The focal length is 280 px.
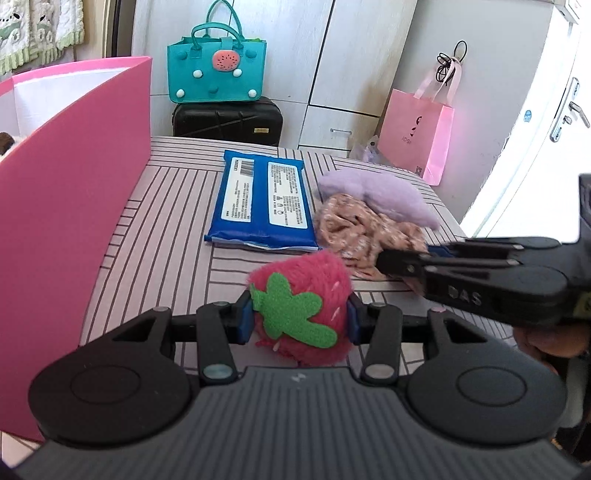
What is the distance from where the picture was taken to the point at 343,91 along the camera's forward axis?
1014 mm

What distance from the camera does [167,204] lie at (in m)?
0.217

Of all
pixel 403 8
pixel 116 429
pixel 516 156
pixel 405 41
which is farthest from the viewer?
pixel 405 41

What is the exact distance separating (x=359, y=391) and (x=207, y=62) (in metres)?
0.854

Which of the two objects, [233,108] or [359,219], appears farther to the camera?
[233,108]

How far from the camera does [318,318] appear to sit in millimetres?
123

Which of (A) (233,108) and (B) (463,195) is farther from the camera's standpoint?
(A) (233,108)

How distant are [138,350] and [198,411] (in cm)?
2.9

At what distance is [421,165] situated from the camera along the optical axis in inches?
30.28

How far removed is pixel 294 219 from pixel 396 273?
0.297 ft

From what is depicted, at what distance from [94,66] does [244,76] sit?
2.088 feet

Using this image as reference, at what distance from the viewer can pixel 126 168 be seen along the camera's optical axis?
0.193 metres

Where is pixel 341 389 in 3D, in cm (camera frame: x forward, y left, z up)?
(5.2, -1.0, -3.5)

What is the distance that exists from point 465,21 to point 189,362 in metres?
1.083

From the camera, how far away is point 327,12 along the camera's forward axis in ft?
2.524

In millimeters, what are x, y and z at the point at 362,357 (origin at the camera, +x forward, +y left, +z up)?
(153, -40, -79)

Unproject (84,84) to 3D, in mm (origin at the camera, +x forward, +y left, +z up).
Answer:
(188, 216, 146)

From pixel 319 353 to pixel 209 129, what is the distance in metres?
0.800

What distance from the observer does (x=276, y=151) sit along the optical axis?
1.079 feet

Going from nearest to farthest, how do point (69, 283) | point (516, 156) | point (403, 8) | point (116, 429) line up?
point (116, 429), point (69, 283), point (516, 156), point (403, 8)

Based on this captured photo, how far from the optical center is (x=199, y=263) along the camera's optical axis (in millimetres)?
181

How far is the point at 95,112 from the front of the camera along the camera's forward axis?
11.8cm

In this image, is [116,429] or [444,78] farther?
[444,78]
